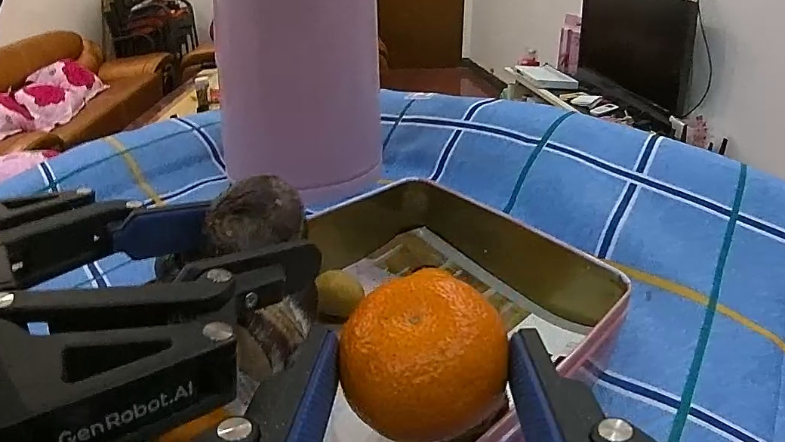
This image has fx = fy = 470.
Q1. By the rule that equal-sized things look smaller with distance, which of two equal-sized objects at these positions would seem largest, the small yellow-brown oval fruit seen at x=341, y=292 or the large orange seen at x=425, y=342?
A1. the large orange

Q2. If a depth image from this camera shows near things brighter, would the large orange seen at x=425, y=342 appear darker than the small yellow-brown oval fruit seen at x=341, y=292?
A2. no

